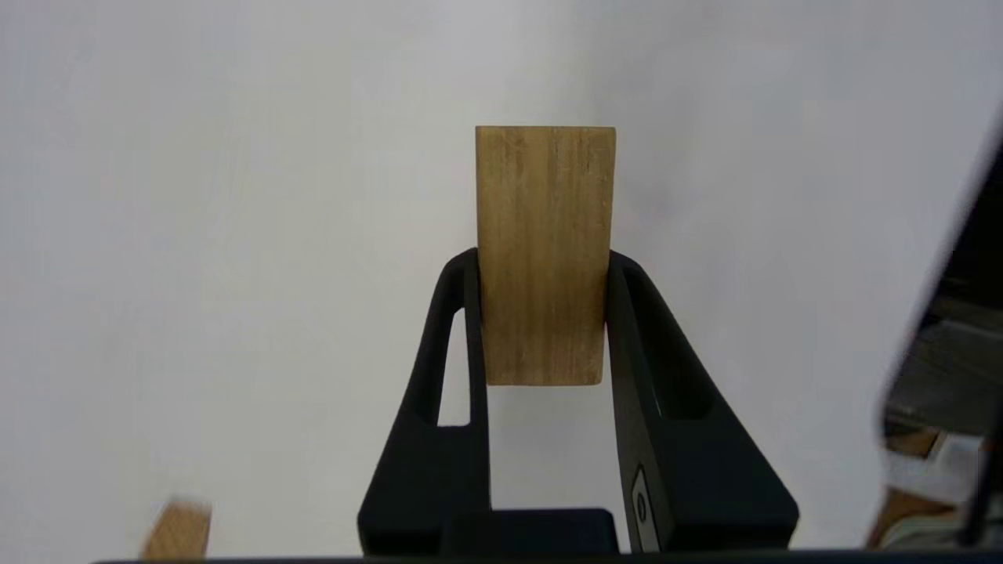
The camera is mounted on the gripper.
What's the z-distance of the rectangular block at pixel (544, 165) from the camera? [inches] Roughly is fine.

Roughly 4 in from the viewpoint.

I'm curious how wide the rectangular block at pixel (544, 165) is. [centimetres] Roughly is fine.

3 cm

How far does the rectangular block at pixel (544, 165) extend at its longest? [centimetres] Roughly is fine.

It measures roughly 6 cm.

